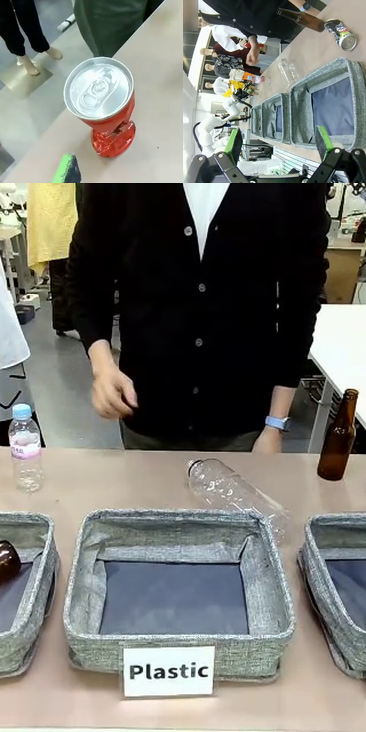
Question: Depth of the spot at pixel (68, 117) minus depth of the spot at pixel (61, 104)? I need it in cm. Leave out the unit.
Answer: -112.8

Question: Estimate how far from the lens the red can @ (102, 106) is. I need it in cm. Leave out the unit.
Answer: 15.6

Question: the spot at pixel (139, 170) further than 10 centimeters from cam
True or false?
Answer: True

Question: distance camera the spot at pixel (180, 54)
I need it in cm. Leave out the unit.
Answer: 33.8

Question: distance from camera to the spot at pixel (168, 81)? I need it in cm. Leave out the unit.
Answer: 30.9

